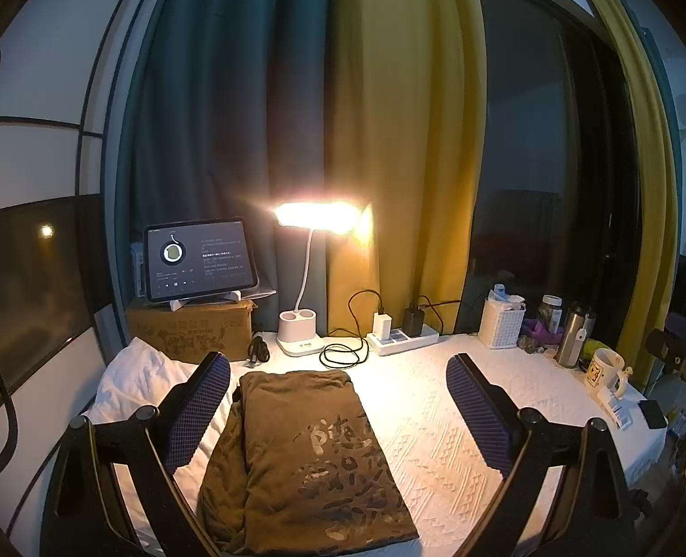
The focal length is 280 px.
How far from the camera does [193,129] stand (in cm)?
50.6

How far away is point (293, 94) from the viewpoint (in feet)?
1.508

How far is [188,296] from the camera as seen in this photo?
0.490 m

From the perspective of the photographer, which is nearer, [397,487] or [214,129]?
[397,487]

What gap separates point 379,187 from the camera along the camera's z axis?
1.784ft

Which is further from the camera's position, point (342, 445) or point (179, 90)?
point (179, 90)

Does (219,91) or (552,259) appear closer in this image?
(219,91)

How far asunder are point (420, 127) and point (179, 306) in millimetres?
626

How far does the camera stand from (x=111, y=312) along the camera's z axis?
1.472 feet

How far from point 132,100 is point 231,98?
0.742 ft

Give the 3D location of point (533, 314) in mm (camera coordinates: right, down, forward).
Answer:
(610, 115, 734)

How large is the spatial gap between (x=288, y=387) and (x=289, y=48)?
667mm

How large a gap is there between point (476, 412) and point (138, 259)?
61.8 cm

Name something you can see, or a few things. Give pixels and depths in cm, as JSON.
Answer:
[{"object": "white cloth", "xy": [453, 432], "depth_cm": 39.3}, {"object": "lamp", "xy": [298, 333], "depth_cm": 64.1}]

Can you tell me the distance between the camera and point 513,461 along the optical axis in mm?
54

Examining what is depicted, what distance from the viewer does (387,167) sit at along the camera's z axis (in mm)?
534

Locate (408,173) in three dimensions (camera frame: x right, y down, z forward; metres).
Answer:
(0.142, -0.227, 0.562)

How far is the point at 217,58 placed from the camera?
1.428 feet
